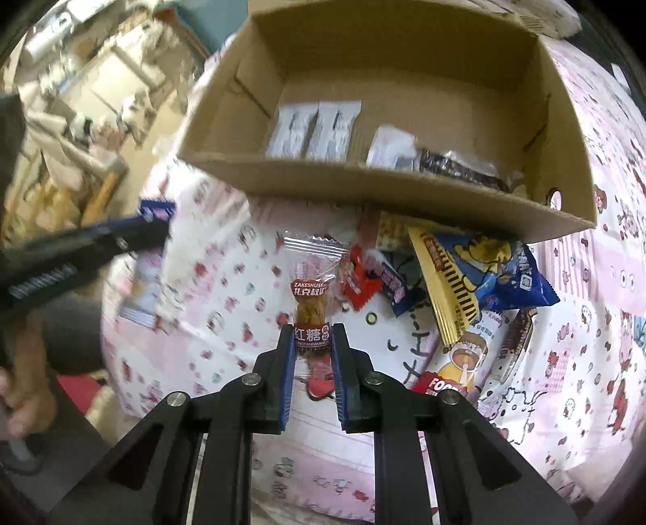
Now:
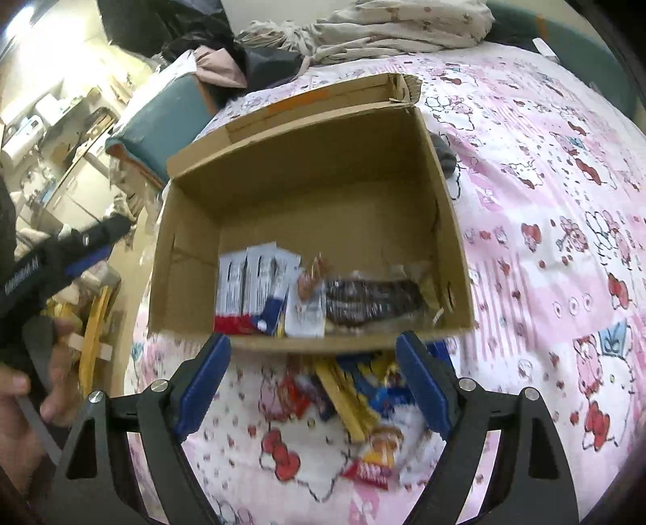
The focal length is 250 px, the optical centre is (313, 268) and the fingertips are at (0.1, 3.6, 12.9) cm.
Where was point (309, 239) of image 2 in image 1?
[396, 112]
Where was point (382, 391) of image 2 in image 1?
[490, 276]
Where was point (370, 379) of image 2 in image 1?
[473, 263]
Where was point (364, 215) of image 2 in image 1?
[460, 109]
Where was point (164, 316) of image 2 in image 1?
[204, 140]
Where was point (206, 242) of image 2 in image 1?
[268, 90]
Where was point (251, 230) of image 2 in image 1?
[326, 89]
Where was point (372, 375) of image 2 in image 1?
[475, 260]
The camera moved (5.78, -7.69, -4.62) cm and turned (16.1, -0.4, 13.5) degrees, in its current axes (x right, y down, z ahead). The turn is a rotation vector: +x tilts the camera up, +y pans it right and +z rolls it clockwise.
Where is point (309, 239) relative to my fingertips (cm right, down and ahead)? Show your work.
Same point in image 1: (396, 112)
Lens distortion: too large to triangulate
Depth by eye ≈ 28.0 cm
Right of the camera = (x − centre x) × depth / focal length = (309 − 313) × 28.0 / 250 = -0.4 cm
Down from the camera = (y − centre y) × depth / focal length = (239 − 268) × 28.0 / 250 = -3.2 cm
From the fingertips = (right, down, depth) − fingertips = (-0.4, -3.2, 28.0) − (0.1, 3.6, 12.9) = (-0.5, -6.8, 15.1) cm
Between the fingers? no
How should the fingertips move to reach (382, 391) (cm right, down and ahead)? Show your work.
Same point in image 1: (490, 276)
Lens distortion: too large to triangulate
Depth by eye ≈ 16.4 cm
Right of the camera ≈ 5.2 cm
Down from the camera ≈ 9.1 cm
From the fingertips = (right, down, depth) − fingertips = (5.2, 9.1, 16.4) − (0.1, 3.6, 12.9) = (5.1, 5.5, 3.5) cm
Between the fingers? no
